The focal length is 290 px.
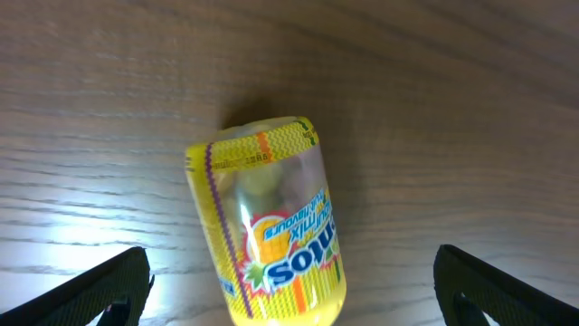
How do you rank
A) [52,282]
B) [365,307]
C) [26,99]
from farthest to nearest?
[365,307]
[52,282]
[26,99]

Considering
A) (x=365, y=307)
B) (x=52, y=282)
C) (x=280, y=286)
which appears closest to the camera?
(x=280, y=286)

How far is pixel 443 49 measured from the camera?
0.163m

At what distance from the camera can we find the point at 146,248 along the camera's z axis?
6.52 inches

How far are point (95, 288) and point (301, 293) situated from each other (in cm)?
7.7

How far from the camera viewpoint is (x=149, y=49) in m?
0.144

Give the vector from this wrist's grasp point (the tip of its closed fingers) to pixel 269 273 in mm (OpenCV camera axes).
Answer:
(-7, 10, 23)

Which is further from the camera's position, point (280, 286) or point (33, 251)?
point (33, 251)

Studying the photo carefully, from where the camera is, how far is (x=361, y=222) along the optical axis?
0.180 metres

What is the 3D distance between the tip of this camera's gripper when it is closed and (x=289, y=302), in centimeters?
3.5

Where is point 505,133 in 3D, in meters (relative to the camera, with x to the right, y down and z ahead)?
(0.134, -0.017, 0.179)

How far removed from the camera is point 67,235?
0.158 metres

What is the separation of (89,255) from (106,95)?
0.089m

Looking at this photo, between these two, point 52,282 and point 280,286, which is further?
point 52,282

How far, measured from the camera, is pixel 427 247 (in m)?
0.190

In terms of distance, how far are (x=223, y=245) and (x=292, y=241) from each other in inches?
1.14

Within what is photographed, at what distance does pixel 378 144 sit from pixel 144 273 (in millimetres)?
133

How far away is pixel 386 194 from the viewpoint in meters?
0.178

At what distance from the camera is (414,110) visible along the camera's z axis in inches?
6.65

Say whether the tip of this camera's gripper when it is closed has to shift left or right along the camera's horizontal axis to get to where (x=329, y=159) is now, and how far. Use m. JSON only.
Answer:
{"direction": "right", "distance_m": 0.025}

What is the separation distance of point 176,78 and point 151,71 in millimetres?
13

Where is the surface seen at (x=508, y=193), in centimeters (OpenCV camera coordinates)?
(14.4, 2.1, 18.9)

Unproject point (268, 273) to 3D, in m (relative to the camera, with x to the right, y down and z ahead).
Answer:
(-0.007, 0.045, 0.117)

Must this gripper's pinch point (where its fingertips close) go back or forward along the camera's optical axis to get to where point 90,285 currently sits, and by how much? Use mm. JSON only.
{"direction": "back", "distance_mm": 27}

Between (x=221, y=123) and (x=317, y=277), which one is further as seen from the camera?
(x=221, y=123)

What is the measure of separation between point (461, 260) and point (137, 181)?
15.0 centimetres

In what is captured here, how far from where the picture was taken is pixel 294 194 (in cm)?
11.6
